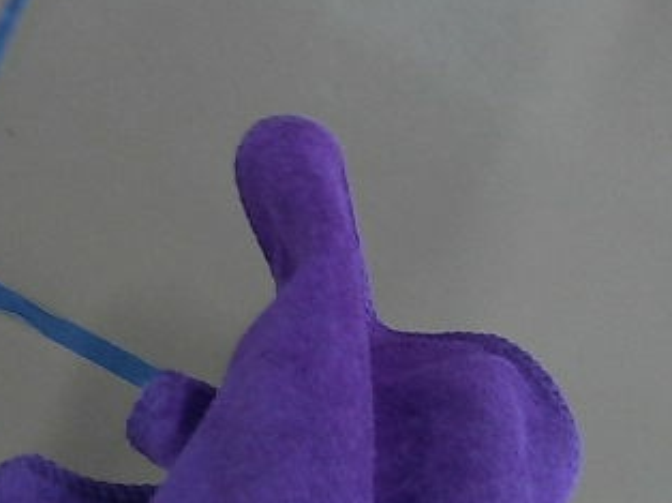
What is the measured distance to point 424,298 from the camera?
39.8 cm

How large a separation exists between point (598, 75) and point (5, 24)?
0.782 feet

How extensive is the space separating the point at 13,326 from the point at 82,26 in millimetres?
119

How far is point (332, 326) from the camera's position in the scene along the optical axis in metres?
0.16

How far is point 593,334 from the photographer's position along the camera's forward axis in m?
0.41

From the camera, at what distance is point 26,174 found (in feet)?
1.23

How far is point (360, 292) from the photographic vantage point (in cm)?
16.7

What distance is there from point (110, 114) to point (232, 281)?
0.265 ft

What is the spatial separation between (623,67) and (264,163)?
27.6 cm

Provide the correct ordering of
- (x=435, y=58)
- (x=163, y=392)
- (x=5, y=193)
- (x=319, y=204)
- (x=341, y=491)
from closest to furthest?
(x=341, y=491) → (x=319, y=204) → (x=163, y=392) → (x=5, y=193) → (x=435, y=58)

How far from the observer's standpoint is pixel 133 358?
38.0 centimetres

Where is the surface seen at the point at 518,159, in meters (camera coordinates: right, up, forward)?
(0.074, 0.037, 0.404)

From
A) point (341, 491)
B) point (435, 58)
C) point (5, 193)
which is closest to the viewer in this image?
point (341, 491)

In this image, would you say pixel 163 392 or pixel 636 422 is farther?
pixel 636 422

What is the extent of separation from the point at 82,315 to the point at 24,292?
0.02 metres

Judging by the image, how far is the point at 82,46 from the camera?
0.38 m

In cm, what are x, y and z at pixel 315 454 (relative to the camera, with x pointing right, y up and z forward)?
(-0.3, -3.0, 14.5)

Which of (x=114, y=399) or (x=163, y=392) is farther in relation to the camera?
(x=114, y=399)

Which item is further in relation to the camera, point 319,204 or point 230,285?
point 230,285

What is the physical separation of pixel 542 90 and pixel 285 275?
26.1 centimetres

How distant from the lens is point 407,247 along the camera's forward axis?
39.7 centimetres

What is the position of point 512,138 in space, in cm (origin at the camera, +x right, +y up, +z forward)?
(7.1, 4.6, 40.4)

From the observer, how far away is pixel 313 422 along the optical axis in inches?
5.82
